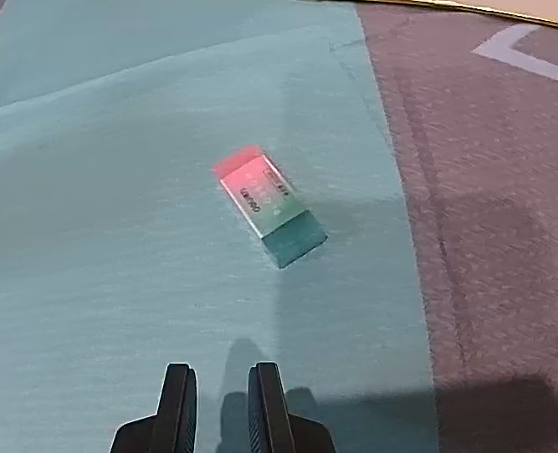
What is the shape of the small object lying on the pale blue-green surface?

It is a rectangular block.

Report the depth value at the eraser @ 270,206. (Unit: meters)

0.181m.

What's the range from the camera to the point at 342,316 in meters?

0.166m.

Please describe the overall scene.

A small pink and green eraser with a printed sleeve lies on a pale blue-green covering. A brownish-mauve surface with a pale angular mark is visible on the right, and two dark gripper fingers extend into view from the bottom edge. Soft shadows fall across the lower part of the scene.

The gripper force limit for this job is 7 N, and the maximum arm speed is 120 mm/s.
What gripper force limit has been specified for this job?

The specified gripper force limit is 7 N.

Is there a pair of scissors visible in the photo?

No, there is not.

